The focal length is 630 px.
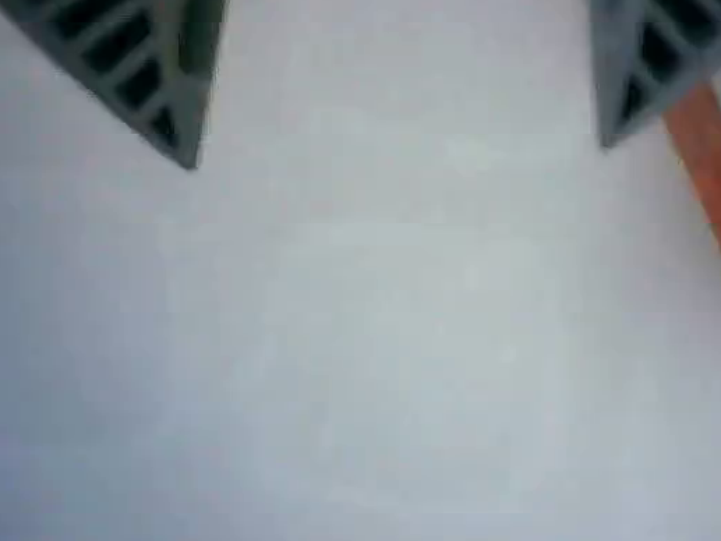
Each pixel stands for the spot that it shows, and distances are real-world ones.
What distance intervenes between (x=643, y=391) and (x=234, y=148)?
172 millimetres

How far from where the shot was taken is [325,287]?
0.229m

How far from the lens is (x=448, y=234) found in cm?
23.3

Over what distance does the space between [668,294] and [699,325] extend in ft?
0.050

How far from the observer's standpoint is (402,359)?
22.6 centimetres

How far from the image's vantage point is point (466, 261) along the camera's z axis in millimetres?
232

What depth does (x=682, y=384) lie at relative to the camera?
228mm

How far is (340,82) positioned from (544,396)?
0.452 feet

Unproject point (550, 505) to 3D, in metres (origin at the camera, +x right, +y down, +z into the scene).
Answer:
(0.065, 0.081, 0.220)

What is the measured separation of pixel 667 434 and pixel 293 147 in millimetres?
169

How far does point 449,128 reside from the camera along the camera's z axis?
24.0 centimetres

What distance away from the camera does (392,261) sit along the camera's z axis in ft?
0.758

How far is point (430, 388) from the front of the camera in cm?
22.4

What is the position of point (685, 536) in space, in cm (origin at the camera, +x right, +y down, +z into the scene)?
(11.1, 9.1, 22.0)

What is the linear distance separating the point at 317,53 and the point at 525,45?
0.265 feet

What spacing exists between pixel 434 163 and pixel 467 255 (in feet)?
0.121

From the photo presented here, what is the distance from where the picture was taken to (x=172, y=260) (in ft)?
0.747

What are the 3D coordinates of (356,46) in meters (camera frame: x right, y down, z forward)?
(-0.002, -0.086, 0.244)
